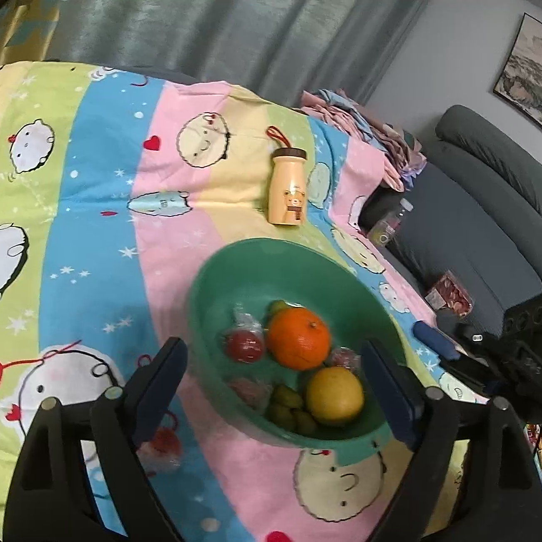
Prompt: how far away is the yellow bear-print bottle located at (287, 191) from the drink bottle located at (388, 221)
No need to be exact.
Response: 0.39 m

Prompt: How wide must the gripper open to fit around the yellow bear-print bottle located at (287, 191)? No need to be exact.
Response: 0.07 m

Prompt: Nearer to camera: the yellow bear-print bottle located at (287, 191), or the green bowl?
Response: the green bowl

Prompt: Distance between the yellow citrus fruit located at (334, 395) and the green bowl located at (209, 287) please
No need to be exact.
Response: 0.14 m

